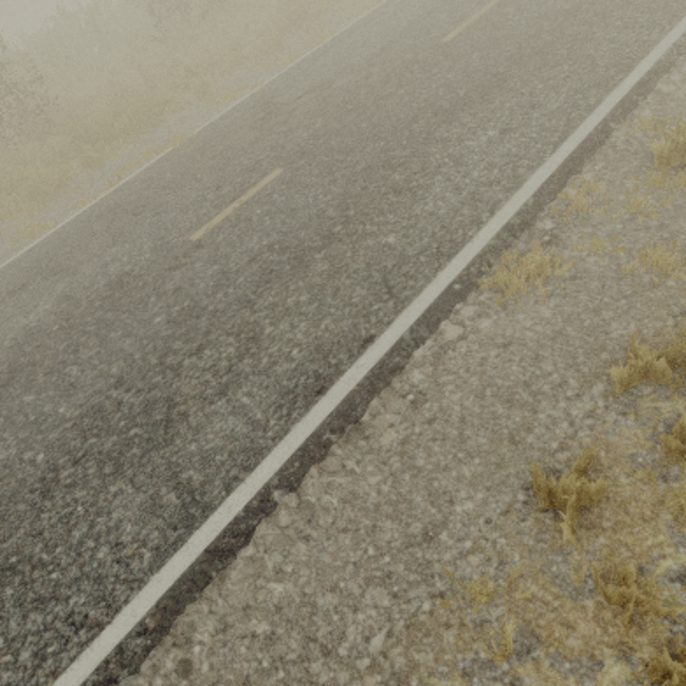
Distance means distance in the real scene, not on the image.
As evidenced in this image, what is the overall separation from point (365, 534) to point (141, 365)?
319 centimetres

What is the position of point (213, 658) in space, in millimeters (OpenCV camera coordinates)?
(-885, 2159, 3779)

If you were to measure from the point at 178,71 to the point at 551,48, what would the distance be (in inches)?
354

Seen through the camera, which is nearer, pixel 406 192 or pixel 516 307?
pixel 516 307

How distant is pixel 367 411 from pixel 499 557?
1.66m

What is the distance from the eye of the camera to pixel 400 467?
440cm

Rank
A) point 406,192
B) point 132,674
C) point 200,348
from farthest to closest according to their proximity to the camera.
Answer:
point 406,192 > point 200,348 > point 132,674

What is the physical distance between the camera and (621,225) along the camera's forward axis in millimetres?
5592

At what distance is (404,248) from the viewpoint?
610 cm

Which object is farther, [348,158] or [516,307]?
[348,158]

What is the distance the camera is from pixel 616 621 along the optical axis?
3.22m

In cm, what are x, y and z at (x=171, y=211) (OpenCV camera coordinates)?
(-257, -196, 845)

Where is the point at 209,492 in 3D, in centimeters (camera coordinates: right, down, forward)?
(-110, 123, 459)

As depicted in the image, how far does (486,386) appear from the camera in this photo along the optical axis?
185 inches

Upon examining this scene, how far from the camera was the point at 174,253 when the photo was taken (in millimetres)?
7450

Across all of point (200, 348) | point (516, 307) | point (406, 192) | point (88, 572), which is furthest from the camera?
point (406, 192)

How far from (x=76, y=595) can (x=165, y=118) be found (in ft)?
36.7

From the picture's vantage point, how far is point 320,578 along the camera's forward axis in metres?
3.96

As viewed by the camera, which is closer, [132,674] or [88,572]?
[132,674]

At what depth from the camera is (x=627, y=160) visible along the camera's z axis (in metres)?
6.32

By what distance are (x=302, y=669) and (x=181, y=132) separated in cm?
995

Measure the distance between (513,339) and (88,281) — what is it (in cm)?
572

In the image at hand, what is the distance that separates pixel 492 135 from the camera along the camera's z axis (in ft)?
23.6
